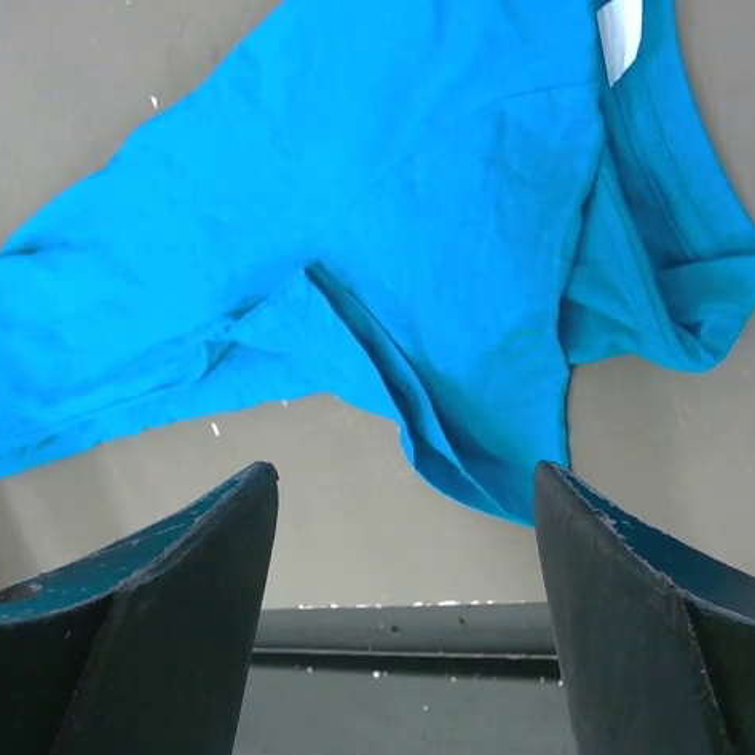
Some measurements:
Looking at the image, how far left or right of the fingertips is the shirt at pixel (x=388, y=240)? Report lengths in cm. Answer: Left: 0.9 centimetres.
Ignoring left-right and up-down, how far ahead of the fingers along the tool axis is the shirt at pixel (x=388, y=240)? Report lengths in cm. Answer: 13.8 centimetres.
